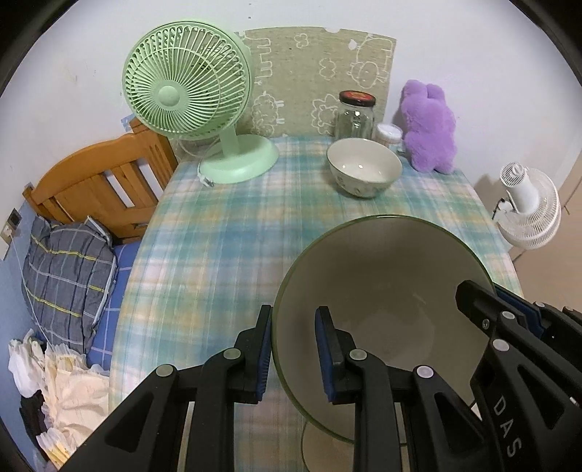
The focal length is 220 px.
**Question:** Next: the green desk fan located at (193, 94) or the surface at (308, 230), which is closer to the camera?
**Answer:** The green desk fan located at (193, 94).

**Question:** Guess how far the surface at (136, 194) is from the lens.
**Answer:** Roughly 59.0 centimetres.

**Question:** Based on this photo, what's the distance between the surface at (300, 202) and the green desk fan located at (193, 94)?
**Answer:** Roughly 24.2 centimetres.

**Question:** depth from camera for the surface at (351, 207)
**Answer:** Roughly 35.9 centimetres.

**Question:** Need the farther of the surface at (300, 202) and the surface at (402, 331) from the camera.
**Answer:** The surface at (300, 202).

